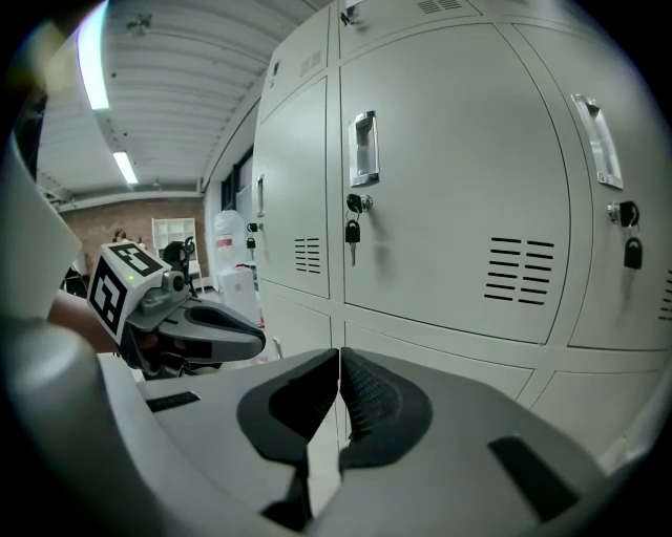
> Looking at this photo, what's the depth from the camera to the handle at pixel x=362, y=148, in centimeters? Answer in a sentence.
The distance between the lens and the handle at pixel x=362, y=148 is 18.6 cm.
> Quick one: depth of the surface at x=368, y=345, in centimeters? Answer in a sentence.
The depth of the surface at x=368, y=345 is 23.2 cm.
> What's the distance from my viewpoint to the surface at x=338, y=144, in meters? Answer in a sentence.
The depth of the surface at x=338, y=144 is 0.208 m.
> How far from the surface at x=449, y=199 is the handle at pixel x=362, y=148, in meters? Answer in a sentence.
The direct distance between the handle at pixel x=362, y=148 and the surface at x=449, y=199 works out to 0.134 m.
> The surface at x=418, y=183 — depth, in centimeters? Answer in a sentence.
The surface at x=418, y=183 is at a depth of 15.4 cm.
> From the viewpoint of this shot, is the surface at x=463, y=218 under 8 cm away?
No.
